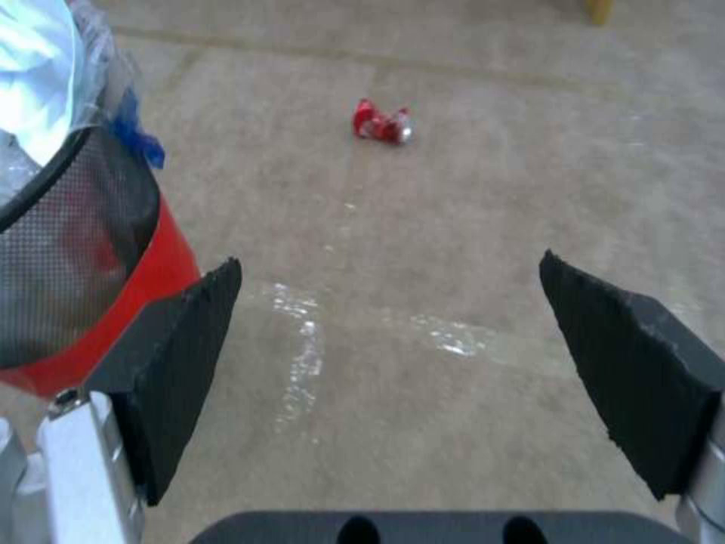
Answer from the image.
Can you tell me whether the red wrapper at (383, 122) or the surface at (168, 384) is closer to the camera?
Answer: surface at (168, 384)
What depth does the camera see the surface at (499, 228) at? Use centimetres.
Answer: 65.7
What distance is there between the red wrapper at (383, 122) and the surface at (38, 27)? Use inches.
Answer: 22.7
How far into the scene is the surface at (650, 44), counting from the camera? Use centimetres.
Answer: 99.2
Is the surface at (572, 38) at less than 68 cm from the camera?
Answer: No
